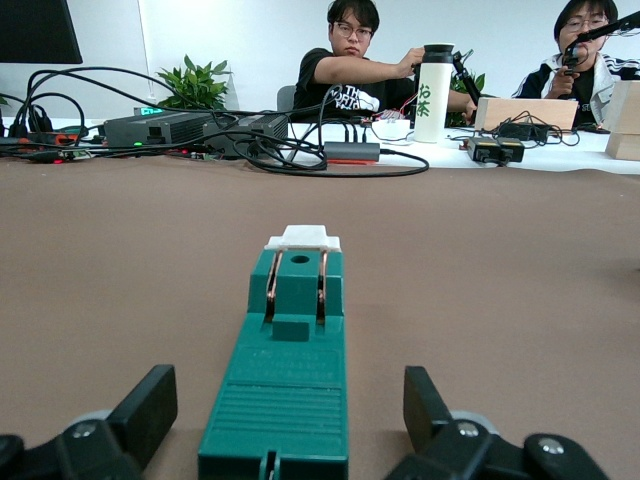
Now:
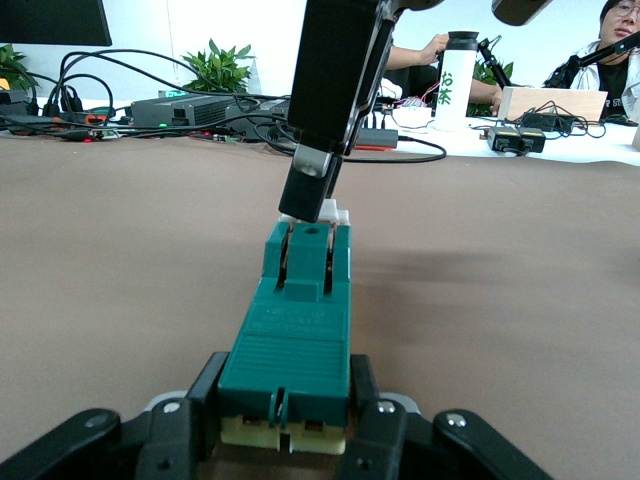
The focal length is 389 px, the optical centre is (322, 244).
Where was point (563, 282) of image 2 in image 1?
[563, 300]
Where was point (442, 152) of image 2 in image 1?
[425, 164]
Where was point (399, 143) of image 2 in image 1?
[381, 156]
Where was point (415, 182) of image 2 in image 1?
[401, 197]
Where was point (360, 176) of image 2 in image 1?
[345, 192]
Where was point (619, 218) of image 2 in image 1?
[607, 228]
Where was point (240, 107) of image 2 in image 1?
[218, 124]
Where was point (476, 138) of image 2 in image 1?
[456, 149]
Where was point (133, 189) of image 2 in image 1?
[106, 214]
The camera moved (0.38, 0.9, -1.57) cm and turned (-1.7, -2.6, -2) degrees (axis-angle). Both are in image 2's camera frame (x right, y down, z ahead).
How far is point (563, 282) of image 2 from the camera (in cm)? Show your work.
In image 1: (563, 300)
Lens distortion: small
Without the rotation = (563, 300) rotated by (1.7, 2.6, 2) degrees = (585, 299)
Shift in x = 585 - 563 = 22 px
Pixels from centre = 585 - 322 = 263 px
Depth = (focal length * move right - pixels from centre * move ahead) / shift = (389 * 0.38 - 263 * (-1.57)) / 22 = (147.82 - (-412.91)) / 22 = 560.73 / 22 = 25.5 cm
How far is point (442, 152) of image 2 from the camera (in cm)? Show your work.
In image 1: (425, 164)
Lens distortion: small
Without the rotation = (425, 164) rotated by (1.7, 2.6, 2) degrees = (448, 155)
Shift in x = 448 - 442 = 6 px, too small to triangulate
Depth: about 62.7 cm
